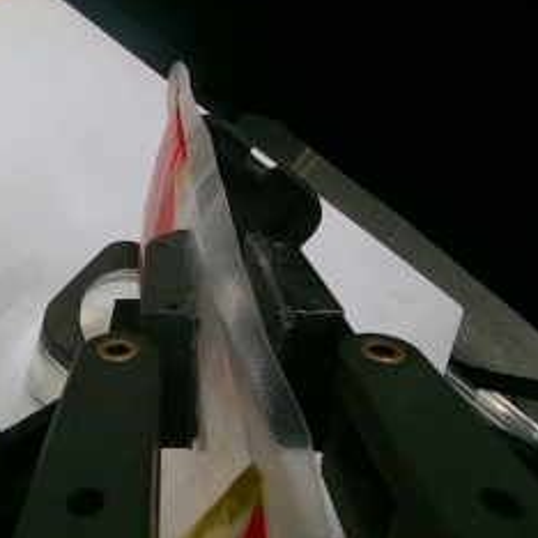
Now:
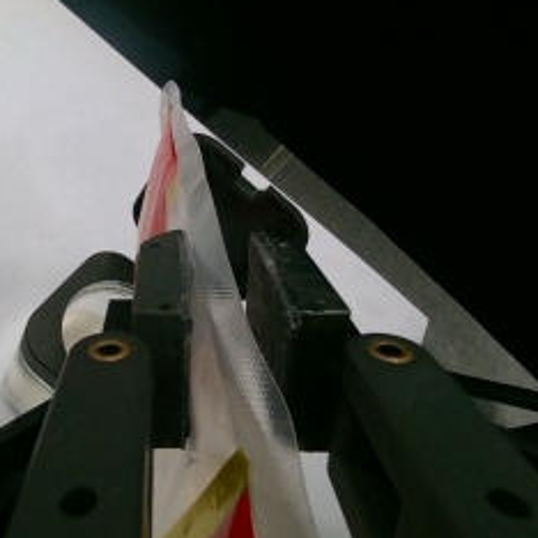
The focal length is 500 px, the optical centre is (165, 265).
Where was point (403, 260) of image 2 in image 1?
[440, 258]
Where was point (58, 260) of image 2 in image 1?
[80, 256]
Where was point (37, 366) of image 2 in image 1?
[60, 355]
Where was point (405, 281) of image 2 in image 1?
[443, 279]
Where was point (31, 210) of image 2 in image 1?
[52, 209]
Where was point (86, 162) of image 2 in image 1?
[105, 161]
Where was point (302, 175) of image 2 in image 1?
[330, 176]
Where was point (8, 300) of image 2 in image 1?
[31, 295]
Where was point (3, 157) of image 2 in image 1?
[25, 159]
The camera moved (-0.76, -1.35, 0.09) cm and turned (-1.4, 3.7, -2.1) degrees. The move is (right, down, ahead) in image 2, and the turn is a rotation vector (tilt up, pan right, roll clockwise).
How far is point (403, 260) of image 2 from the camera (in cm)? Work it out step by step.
In image 1: (440, 258)
Lens distortion: small
With the camera's turn undone = (440, 258) rotated by (1.4, -3.7, 2.1) degrees = (400, 255)
Disparity in y = 255 − 260 = -5 px, too small to triangulate
Estimated depth ≈ 137.7 cm
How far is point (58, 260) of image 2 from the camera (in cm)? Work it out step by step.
In image 1: (80, 256)
Lens distortion: small
With the camera's turn undone = (80, 256) rotated by (1.4, -3.7, 2.1) degrees = (47, 240)
Disparity in y = 240 − 260 = -20 px
Pixels from centre = 240 − 265 = -25 px
Depth = (focal length × move down − pixels from centre × move ahead) / disparity = (500 × (-1.35) − (-25) × 0.09) / (-20) = (-675 − (-2.25)) / (-20) = -672.75 / (-20) = 33.6 cm
